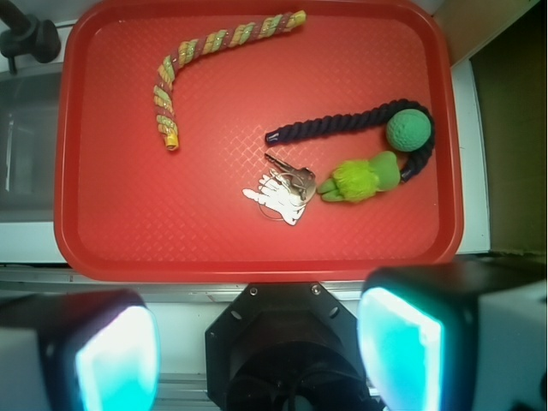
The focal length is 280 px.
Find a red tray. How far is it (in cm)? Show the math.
Location: (86, 248)
Opposite edges: (57, 141), (456, 141)
Size in the image = 456 - 57 = 399 px
Real size: about 40.6 cm
Distance from the camera = focal length * real size / size in the image = 280 * 40.6 / 399 = 28.5 cm
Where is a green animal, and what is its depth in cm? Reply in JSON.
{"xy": [360, 177], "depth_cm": 25.5}
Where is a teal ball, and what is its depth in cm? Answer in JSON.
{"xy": [408, 129], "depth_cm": 25.4}
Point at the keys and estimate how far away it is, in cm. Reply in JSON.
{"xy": [281, 193], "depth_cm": 28.4}
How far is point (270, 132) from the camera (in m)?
0.289
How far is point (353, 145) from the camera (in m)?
0.289
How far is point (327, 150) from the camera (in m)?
0.288
